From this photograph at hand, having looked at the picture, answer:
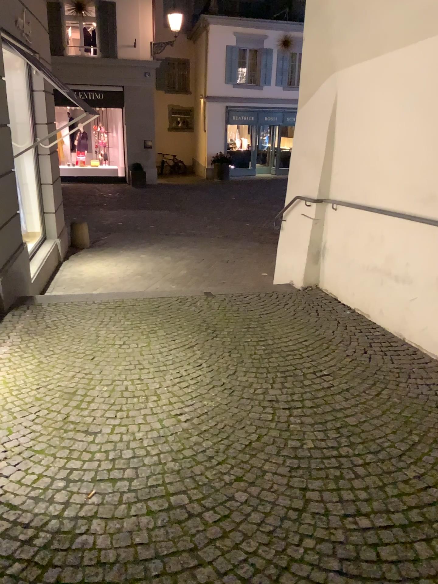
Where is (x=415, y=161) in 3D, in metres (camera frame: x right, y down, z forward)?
(1.30, -0.81, 3.17)

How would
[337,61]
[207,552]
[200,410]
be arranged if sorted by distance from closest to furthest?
[207,552] < [200,410] < [337,61]

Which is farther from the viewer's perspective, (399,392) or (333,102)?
(333,102)

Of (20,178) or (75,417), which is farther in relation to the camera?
(20,178)

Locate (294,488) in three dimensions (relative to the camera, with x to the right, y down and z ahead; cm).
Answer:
(30, 80, 190)

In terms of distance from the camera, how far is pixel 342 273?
14.0 ft

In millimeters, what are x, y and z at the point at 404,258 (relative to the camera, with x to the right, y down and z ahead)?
(1287, -193, 3342)

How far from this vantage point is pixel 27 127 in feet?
15.6

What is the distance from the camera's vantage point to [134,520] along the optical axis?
171 cm

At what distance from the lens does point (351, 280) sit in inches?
162

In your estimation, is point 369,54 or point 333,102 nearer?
point 369,54

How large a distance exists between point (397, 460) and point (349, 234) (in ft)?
7.80

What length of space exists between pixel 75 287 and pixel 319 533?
3488 mm

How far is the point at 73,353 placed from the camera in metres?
3.15

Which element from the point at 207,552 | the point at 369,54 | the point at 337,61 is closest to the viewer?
the point at 207,552

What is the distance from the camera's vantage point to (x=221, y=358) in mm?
3150

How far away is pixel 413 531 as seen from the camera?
1.69m

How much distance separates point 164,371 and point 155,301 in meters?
1.46

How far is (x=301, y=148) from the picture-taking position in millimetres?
4871

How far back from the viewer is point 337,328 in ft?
12.0

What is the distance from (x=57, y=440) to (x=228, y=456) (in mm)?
770

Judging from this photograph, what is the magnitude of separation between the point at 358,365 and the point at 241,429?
1062 mm

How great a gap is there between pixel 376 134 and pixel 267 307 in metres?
1.63
